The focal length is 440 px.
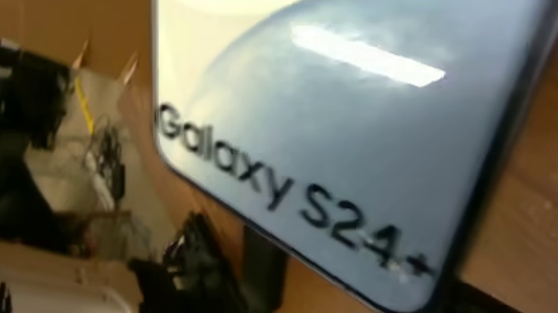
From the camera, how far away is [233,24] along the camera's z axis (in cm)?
7.7

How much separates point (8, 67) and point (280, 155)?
3721mm

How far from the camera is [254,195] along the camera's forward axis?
0.085 m

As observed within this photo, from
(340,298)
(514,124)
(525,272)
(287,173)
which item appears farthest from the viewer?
(340,298)

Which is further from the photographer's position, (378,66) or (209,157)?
(209,157)

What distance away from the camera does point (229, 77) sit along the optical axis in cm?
8.1

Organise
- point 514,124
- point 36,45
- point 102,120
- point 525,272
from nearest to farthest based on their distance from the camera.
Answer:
point 514,124, point 525,272, point 36,45, point 102,120

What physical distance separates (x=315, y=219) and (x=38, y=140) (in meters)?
3.743

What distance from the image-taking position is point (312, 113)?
0.071 m

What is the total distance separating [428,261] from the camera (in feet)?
0.217

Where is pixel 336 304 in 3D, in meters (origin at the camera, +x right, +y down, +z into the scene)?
(0.055, 0.145, 0.446)

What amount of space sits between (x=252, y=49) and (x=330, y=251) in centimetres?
3.7

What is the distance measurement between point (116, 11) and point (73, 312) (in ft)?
1.985

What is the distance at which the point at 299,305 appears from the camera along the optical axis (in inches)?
18.75

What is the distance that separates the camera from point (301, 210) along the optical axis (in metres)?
0.078

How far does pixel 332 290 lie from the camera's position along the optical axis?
45.2cm

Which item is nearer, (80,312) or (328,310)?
(80,312)

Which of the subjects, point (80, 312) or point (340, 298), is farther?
point (340, 298)

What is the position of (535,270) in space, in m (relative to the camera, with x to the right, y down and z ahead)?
(0.182, 0.081, 0.341)

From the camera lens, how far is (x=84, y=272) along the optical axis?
358mm

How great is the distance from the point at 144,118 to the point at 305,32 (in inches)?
30.37

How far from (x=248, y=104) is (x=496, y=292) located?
341 millimetres

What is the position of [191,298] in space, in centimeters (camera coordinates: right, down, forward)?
(-9.4, 15.1, 46.2)
